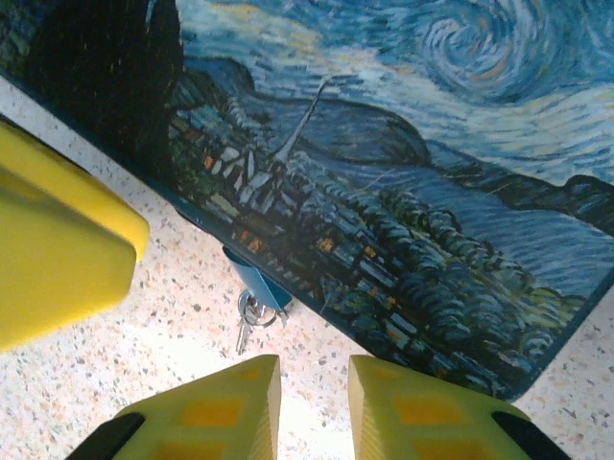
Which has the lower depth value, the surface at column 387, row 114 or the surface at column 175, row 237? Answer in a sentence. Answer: For the surface at column 387, row 114 versus the surface at column 175, row 237, closer to the camera is the surface at column 387, row 114.
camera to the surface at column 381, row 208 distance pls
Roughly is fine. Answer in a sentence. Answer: The camera sees the surface at column 381, row 208 at a depth of 8 centimeters.
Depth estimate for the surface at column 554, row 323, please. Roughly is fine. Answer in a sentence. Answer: The surface at column 554, row 323 sits 8 centimeters from the camera.
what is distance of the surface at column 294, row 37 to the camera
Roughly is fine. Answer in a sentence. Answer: From where the picture was taken, the surface at column 294, row 37 is about 9 centimeters away.
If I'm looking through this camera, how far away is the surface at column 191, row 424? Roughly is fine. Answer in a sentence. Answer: The estimated depth of the surface at column 191, row 424 from the camera is 7 centimeters.
